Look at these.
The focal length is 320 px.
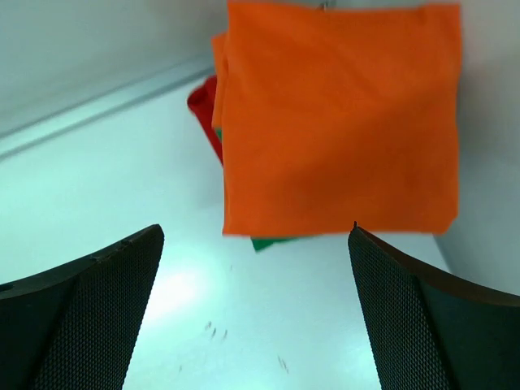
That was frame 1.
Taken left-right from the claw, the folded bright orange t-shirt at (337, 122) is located 0.065 metres to the right.
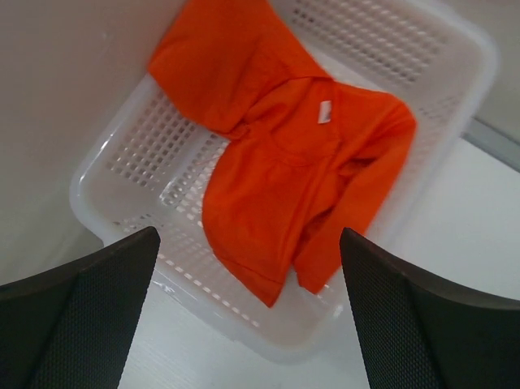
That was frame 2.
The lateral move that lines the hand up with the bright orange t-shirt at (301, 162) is 0.048 metres to the right.
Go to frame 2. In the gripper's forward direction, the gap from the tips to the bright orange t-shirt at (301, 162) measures 0.161 metres.
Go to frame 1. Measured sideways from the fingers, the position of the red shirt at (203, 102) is 0.072 metres to the left.
